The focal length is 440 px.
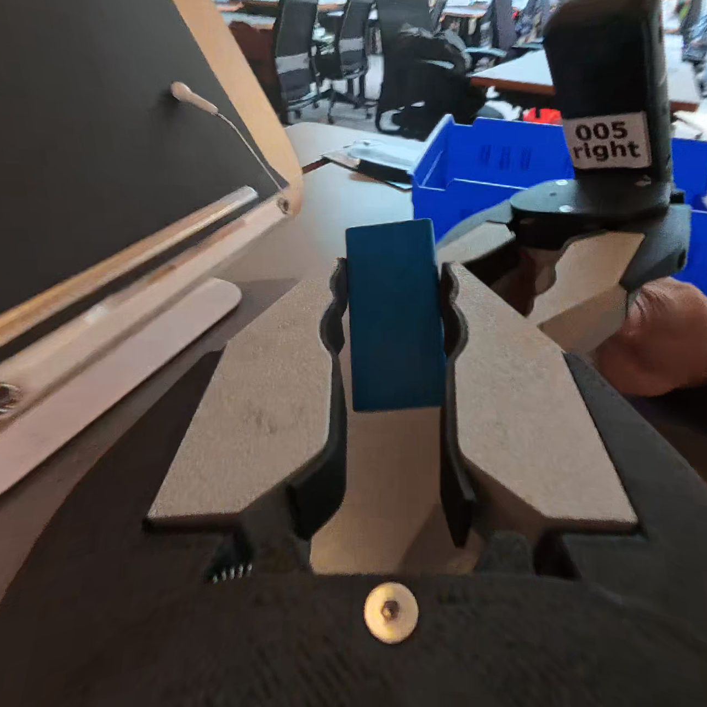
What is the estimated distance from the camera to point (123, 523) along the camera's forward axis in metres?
0.069

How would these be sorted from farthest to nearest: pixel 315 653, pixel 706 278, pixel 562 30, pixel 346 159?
pixel 346 159
pixel 706 278
pixel 562 30
pixel 315 653

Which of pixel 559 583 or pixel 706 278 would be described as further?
pixel 706 278

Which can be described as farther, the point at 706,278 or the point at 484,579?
the point at 706,278

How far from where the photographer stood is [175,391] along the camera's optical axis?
8.9 centimetres

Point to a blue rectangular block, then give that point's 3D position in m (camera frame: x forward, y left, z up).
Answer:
(394, 314), at (0.134, -0.013, 0.013)

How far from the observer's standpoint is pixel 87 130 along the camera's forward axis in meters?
0.219

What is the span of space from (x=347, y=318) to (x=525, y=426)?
0.801 feet

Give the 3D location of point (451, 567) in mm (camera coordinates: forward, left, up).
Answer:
(211, -47, -96)

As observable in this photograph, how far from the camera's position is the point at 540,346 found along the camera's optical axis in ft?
0.303

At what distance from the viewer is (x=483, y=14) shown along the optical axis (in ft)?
13.220

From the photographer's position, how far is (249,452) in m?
0.077

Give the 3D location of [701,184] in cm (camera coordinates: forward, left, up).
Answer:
(41.7, -37.1, 17.9)

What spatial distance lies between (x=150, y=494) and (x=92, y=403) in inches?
9.73

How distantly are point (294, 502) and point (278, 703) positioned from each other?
0.026m

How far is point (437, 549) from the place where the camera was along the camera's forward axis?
217mm

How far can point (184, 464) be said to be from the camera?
0.249 feet

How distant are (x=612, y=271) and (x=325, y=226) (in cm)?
37.0
